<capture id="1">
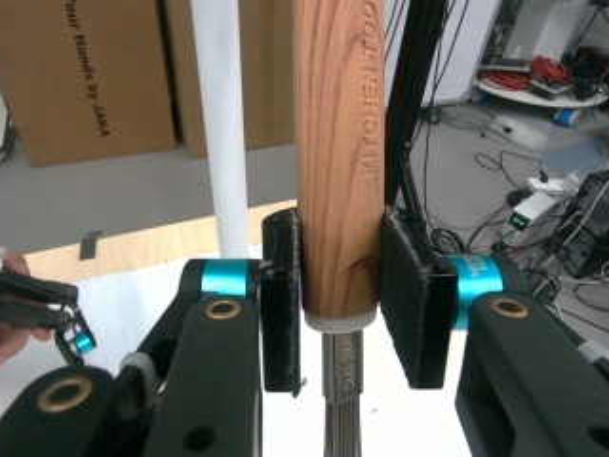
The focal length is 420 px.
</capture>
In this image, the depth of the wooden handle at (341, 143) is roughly 0.09m.
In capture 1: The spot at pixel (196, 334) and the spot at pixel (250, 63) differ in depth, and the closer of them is the spot at pixel (196, 334).
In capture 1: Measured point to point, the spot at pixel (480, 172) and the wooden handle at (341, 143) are 2.09m apart.
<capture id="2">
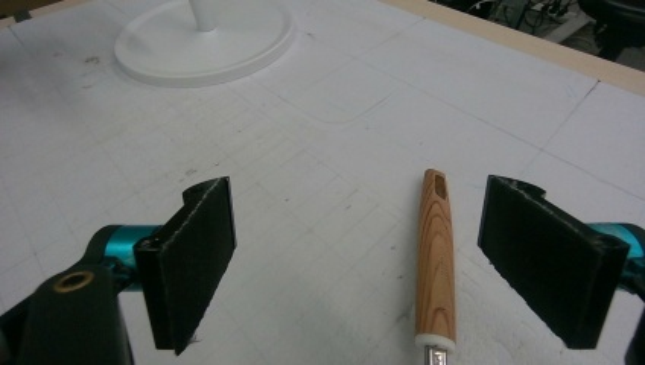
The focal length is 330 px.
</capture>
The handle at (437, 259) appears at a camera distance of 0.18m.
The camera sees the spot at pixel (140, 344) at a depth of 0.17m.
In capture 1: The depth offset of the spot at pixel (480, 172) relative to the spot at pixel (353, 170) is 1.90m.
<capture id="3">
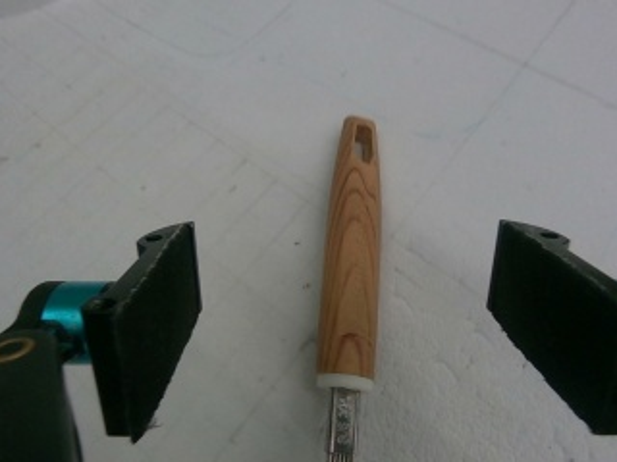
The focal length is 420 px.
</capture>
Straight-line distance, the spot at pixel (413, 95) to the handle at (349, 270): 0.11m.
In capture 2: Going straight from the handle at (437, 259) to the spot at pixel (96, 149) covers 0.28m.
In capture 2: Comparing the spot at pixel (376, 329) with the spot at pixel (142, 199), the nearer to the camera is the spot at pixel (376, 329).
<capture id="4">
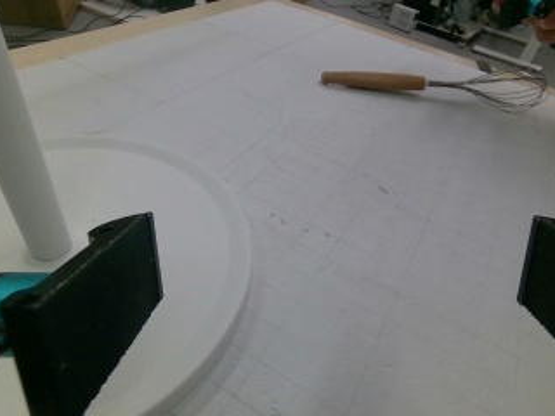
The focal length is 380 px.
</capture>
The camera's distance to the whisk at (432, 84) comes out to 0.49m.
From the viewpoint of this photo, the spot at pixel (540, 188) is 0.34m away.
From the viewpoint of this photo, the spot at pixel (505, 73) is 0.59m away.
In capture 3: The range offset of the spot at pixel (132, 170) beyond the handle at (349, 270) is 0.05m.
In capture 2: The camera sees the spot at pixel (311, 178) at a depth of 0.24m.
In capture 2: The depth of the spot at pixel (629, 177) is 0.23m.
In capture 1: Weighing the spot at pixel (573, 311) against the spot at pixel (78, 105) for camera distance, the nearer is the spot at pixel (573, 311).
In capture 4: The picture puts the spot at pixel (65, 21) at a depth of 2.24m.
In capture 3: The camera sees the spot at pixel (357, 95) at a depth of 0.21m.
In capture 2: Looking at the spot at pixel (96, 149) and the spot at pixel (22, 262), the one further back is the spot at pixel (96, 149).
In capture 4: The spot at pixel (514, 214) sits 0.30m from the camera.
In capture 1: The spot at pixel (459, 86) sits 2.38m from the camera.
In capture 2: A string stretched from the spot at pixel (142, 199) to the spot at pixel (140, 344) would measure 0.10m.
